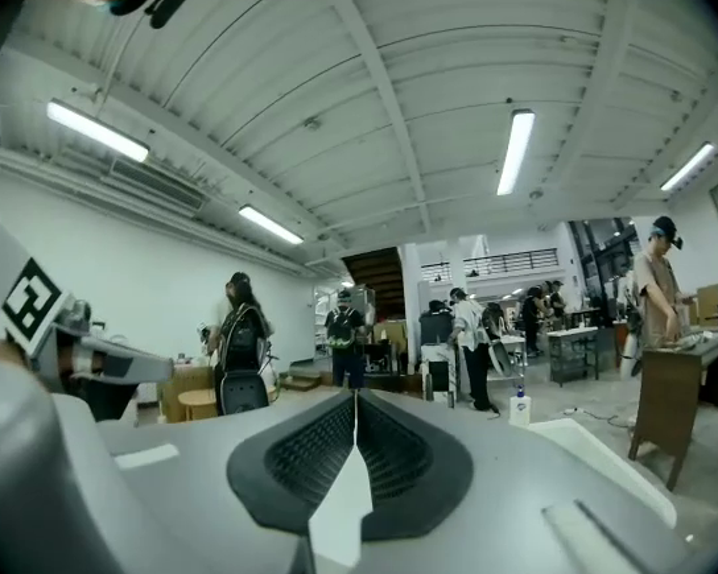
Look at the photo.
Question: Need depth of the point at (x=259, y=194) from the camera.
Answer: 7.5 ft.

Question: The point at (x=498, y=401) is how far from the camera?
Answer: 6.3 ft.

Question: Relative to the camera, is the point at (x=411, y=385) farther off than the point at (x=289, y=254)? (Y/N)
Answer: N.

Question: distance camera the point at (x=330, y=209)
Answer: 9.1 ft.

